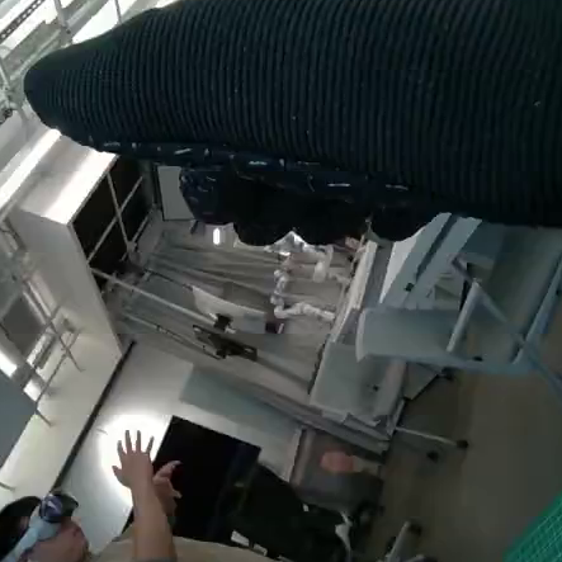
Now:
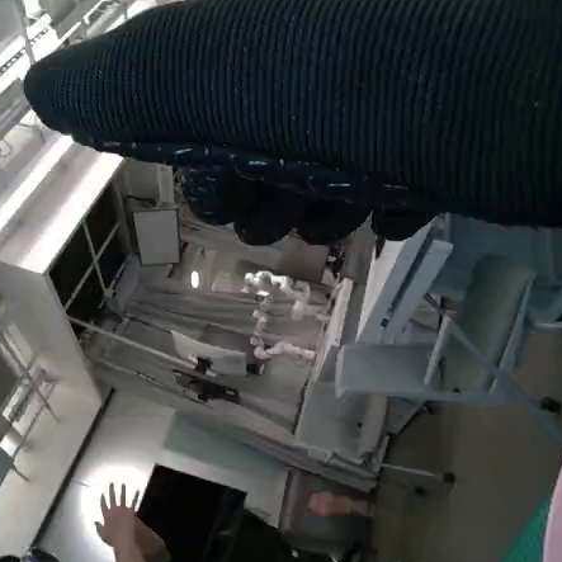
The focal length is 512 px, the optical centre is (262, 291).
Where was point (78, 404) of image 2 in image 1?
[99, 354]
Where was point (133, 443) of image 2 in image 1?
[152, 394]
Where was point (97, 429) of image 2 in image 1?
[117, 379]
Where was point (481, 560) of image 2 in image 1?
[490, 525]
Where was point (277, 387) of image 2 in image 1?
[295, 347]
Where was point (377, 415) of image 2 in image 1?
[394, 379]
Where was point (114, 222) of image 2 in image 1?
[138, 175]
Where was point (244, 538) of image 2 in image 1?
[257, 491]
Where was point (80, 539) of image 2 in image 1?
[99, 483]
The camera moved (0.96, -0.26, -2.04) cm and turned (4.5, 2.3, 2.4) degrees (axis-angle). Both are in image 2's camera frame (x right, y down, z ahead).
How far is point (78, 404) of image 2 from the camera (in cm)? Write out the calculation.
Same point in image 1: (99, 354)
Lens distortion: small
Without the rotation = (99, 354) rotated by (-4.5, -2.3, -2.4) degrees = (77, 404)
Parallax in x = 77 − 78 = -1 px, too small to triangulate
Depth by eye ≈ 465.9 cm
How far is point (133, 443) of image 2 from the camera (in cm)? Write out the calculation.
Same point in image 1: (152, 394)
Lens distortion: small
Without the rotation = (152, 394) rotated by (-4.5, -2.3, -2.4) degrees = (133, 443)
Parallax in x = 133 − 133 = 0 px, too small to triangulate
Depth by eye ≈ 460.2 cm
